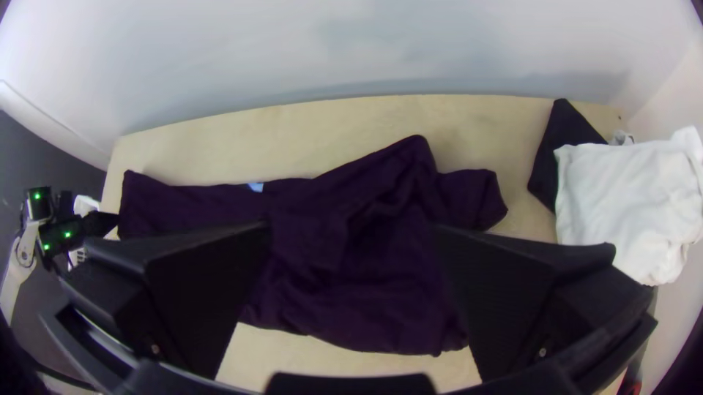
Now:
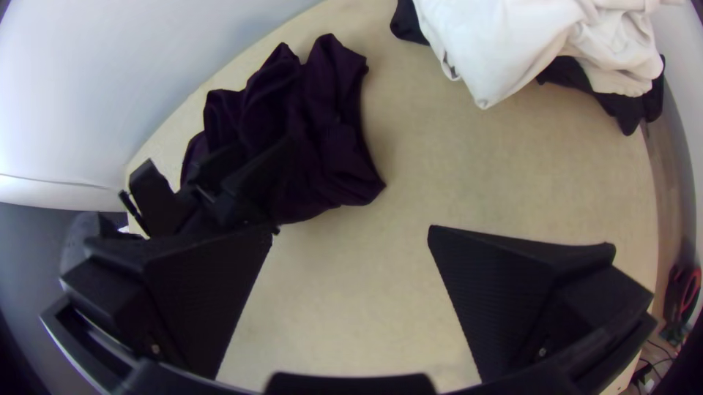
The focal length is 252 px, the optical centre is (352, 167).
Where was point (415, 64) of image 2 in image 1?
[531, 220]
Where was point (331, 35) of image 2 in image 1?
[495, 176]
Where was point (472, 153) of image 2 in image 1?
hidden
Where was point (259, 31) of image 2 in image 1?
[357, 78]
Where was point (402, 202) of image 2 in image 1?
hidden
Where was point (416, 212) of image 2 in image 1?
hidden
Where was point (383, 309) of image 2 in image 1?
out of view
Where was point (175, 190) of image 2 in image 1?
hidden
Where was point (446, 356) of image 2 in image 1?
out of view
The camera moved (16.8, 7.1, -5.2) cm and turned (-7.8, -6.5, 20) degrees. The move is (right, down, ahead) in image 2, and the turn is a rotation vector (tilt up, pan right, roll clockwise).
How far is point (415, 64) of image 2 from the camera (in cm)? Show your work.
Same point in image 1: (531, 220)
Lens distortion: too large to triangulate
Depth by eye ≈ 26.1 cm
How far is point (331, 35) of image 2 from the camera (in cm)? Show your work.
Same point in image 1: (495, 176)
Lens distortion: too large to triangulate
Depth by eye ≈ 24.0 cm
